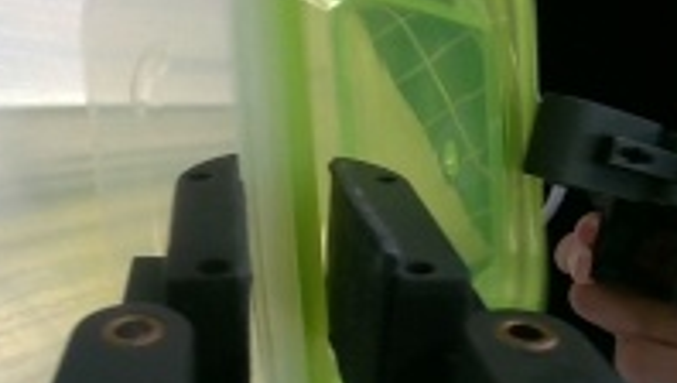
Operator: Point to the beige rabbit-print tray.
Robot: not visible
